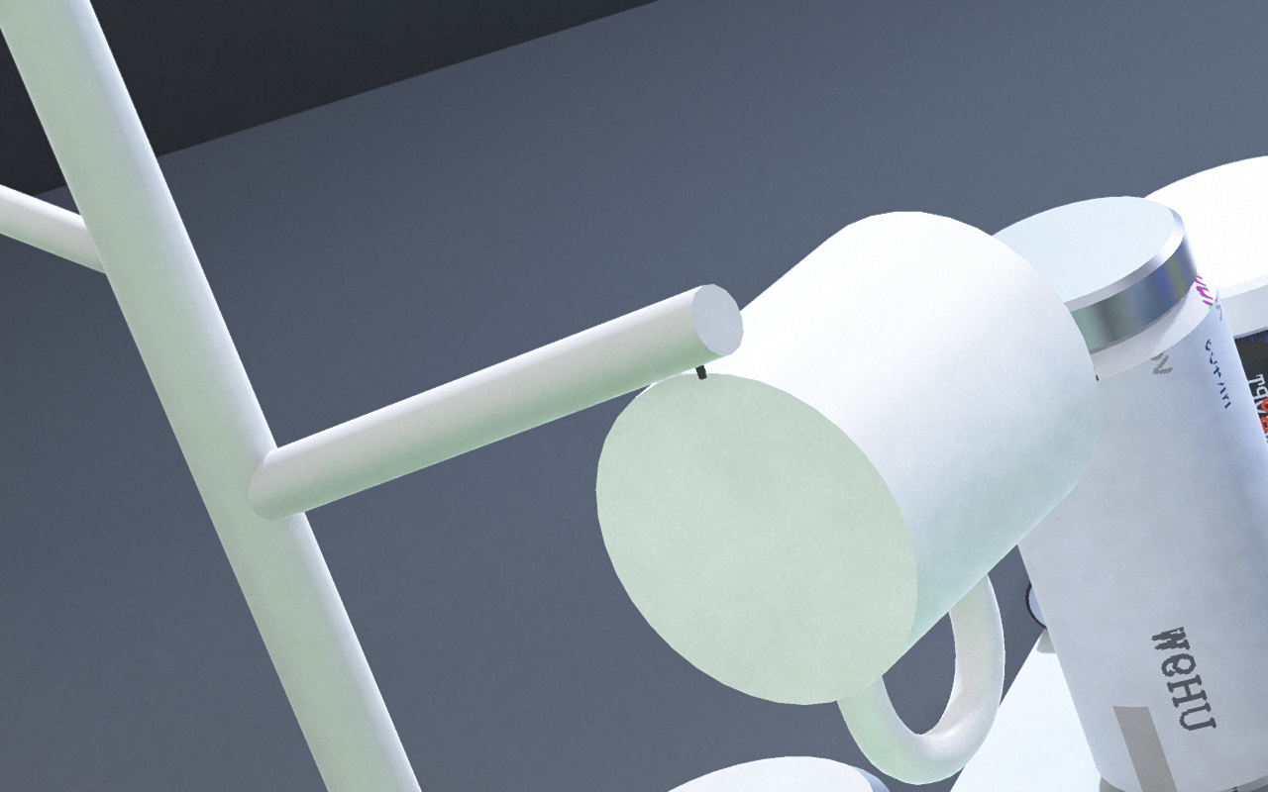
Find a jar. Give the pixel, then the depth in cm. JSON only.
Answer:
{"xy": [1156, 510], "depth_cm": 115.2}

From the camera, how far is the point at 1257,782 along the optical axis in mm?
1186

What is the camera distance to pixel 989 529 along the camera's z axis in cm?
91.9

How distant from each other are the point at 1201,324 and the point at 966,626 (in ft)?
0.655

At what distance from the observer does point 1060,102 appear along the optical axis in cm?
163.8

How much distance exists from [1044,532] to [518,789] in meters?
0.221

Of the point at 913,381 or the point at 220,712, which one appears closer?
the point at 913,381

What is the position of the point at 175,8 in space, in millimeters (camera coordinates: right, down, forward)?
(-180, -152, 1883)

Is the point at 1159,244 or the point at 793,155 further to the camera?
the point at 793,155

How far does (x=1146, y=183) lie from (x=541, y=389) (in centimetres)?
66.5

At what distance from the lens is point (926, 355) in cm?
91.4

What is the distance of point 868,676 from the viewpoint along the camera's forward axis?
91.3cm

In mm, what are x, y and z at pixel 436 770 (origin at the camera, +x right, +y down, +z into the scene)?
(-56, 106, 1354)

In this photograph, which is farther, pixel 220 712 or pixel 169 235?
pixel 220 712

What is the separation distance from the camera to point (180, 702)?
1.452m

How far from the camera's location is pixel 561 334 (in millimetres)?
1607

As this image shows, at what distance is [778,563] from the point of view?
0.912 meters

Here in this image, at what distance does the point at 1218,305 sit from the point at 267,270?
65.8 centimetres
